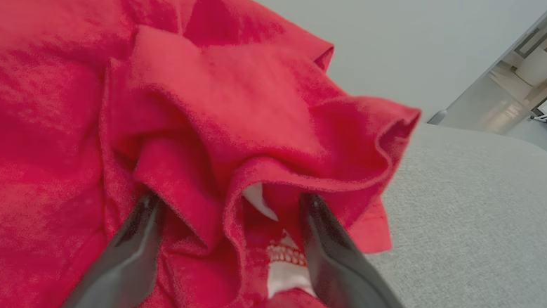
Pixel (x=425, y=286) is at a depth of 9 in.
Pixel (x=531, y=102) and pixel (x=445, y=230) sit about 151 in from each other.
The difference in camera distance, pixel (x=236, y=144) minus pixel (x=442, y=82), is -35 in.
